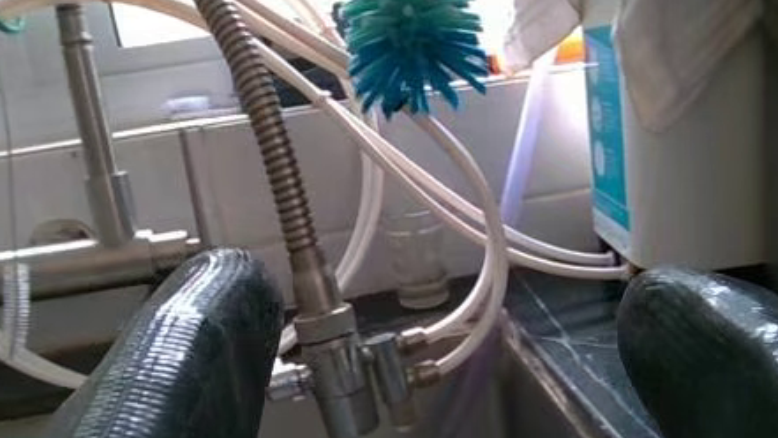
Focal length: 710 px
How wide is the small bottle, for grasping purposes (cm)? Digits only.
3

Guess how far the bristly teal bottle brush is from the lens. I need it in cm. Digits only.
28

What would the small bottle measure tip to tip (cm)? Digits only.
6

